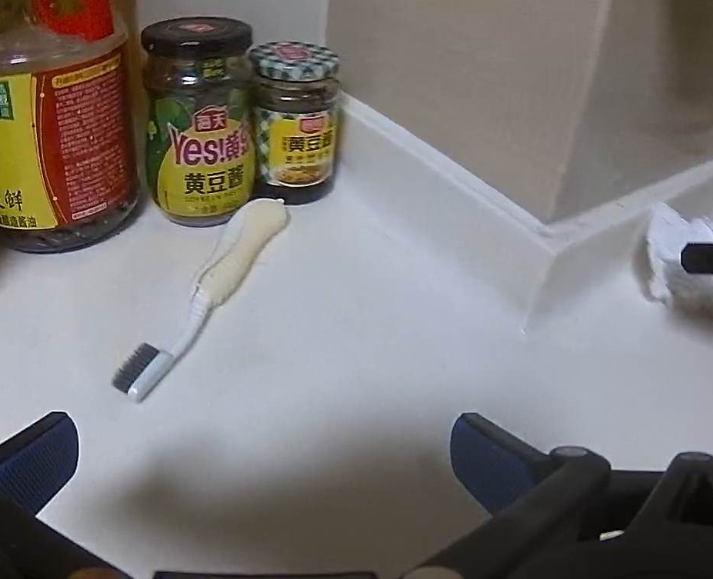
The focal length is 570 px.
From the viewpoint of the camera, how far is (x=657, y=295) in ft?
1.19

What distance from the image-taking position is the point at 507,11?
27.4 centimetres

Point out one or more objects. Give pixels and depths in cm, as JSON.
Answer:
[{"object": "small brush", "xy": [203, 298], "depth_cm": 29.8}]

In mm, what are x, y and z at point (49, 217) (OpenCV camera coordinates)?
(-177, -42, 297)

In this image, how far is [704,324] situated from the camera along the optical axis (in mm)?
352

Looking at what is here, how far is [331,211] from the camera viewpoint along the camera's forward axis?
390 mm

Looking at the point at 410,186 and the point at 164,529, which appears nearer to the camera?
the point at 164,529

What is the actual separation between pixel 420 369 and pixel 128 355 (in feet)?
0.48

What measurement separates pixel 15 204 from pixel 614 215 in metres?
0.36

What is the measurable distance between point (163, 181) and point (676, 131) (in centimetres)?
35.0

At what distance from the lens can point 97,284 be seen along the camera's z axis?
0.997 feet

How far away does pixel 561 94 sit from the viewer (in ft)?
0.87

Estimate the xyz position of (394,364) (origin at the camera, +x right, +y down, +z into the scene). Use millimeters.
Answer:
(20, 38, 289)

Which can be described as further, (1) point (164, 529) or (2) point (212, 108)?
(2) point (212, 108)

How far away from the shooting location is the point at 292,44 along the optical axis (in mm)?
365

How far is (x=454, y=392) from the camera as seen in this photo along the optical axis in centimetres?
28.0

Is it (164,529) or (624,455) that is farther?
(624,455)

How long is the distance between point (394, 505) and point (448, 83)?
0.24m
